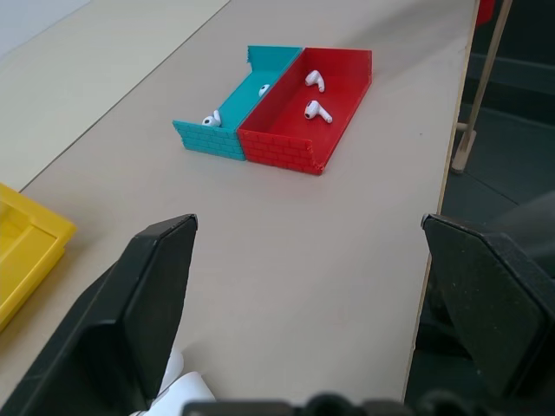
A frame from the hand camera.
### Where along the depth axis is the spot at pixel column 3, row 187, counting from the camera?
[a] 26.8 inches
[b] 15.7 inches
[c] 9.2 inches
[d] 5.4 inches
c

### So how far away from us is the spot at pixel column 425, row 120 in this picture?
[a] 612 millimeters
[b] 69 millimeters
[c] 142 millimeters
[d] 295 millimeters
d

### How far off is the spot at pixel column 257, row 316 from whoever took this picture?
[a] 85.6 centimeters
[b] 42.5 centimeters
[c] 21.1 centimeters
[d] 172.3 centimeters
c

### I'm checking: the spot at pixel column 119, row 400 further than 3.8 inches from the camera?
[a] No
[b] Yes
a

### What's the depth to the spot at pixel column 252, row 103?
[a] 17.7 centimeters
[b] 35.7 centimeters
b

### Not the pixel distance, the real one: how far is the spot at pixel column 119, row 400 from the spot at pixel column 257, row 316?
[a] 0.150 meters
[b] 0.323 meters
a

